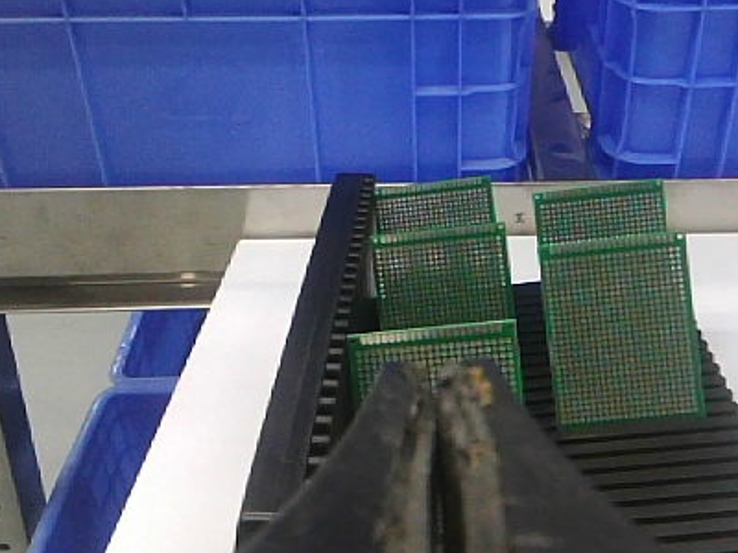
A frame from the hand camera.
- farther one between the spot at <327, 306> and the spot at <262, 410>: spot at <262, 410>
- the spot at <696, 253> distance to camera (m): 0.564
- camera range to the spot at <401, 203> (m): 0.449
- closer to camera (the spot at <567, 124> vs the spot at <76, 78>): spot at <76, 78>
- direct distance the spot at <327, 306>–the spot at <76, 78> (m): 0.309
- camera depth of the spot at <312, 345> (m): 0.318
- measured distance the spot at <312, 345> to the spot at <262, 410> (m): 0.132
